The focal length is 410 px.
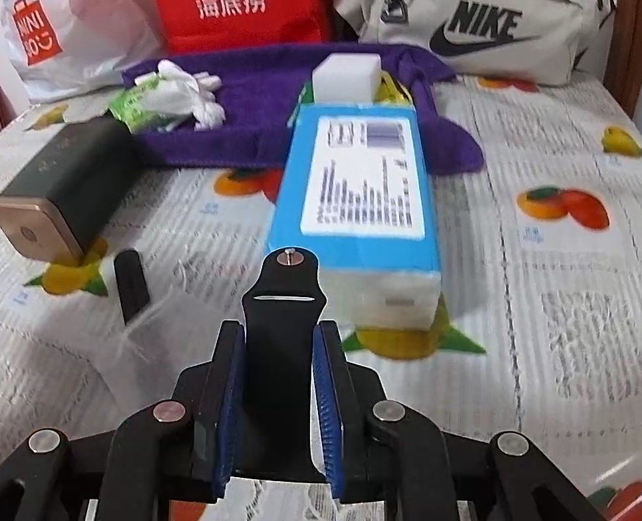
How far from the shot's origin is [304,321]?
0.12 m

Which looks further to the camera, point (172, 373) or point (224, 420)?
point (172, 373)

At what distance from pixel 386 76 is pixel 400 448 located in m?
0.39

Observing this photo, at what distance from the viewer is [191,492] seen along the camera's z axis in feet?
0.21

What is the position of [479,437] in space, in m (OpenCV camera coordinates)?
(0.082, 0.091, 0.184)

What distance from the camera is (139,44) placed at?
0.48 m

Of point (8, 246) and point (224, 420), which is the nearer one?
point (224, 420)

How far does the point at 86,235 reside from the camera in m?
0.28

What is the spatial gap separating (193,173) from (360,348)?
0.715 ft

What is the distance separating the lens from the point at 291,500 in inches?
6.72

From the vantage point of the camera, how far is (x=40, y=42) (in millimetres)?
409

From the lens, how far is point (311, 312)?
127 millimetres

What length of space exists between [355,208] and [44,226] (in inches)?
8.67

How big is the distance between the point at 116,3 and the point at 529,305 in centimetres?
59.4

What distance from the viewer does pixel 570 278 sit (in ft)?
0.80

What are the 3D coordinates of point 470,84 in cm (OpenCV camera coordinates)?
(18.7, -20.9, 44.3)

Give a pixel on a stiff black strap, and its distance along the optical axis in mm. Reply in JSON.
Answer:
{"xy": [284, 309], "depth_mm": 127}
